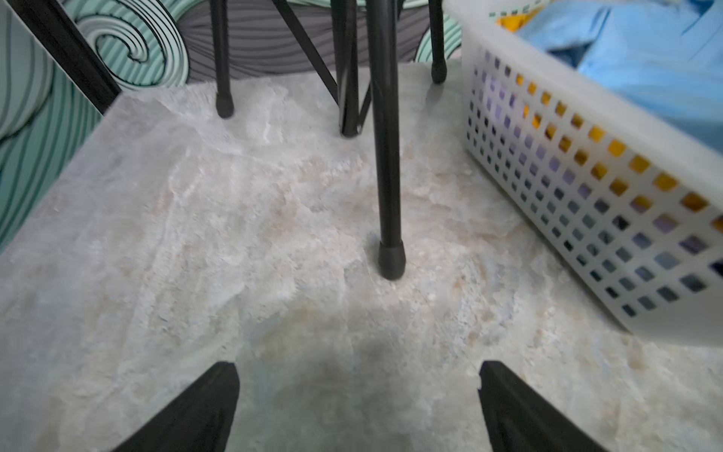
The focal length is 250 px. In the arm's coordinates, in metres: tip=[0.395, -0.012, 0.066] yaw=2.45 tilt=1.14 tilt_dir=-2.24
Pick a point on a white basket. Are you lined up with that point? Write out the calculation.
White basket: pixel (548, 183)
Where the gripper would land if lowered vertically: (363, 391)
Error right in the image: about 0.117 m
Error up in the image: about 0.097 m
Image right, in the arm's axes = (cos(yaw), sin(yaw)) = (cos(2.45), sin(2.45)) = (-0.770, 0.638)
Image up, in the arm's axes = (-sin(yaw), cos(yaw)) = (-0.638, -0.770)
Move = error right * image right + error up * image up = 0.117 * (-0.770, 0.638) + 0.097 * (-0.638, -0.770) = (-0.152, 0.000) m
Goal = tip + move = (0.395, -0.012) + (-0.152, 0.000) = (0.243, -0.012) m
Length of the move = sqrt((-0.152)^2 + 0.000^2) = 0.152 m
Lined up (within 0.02 m)? 0.152 >= 0.02, so no
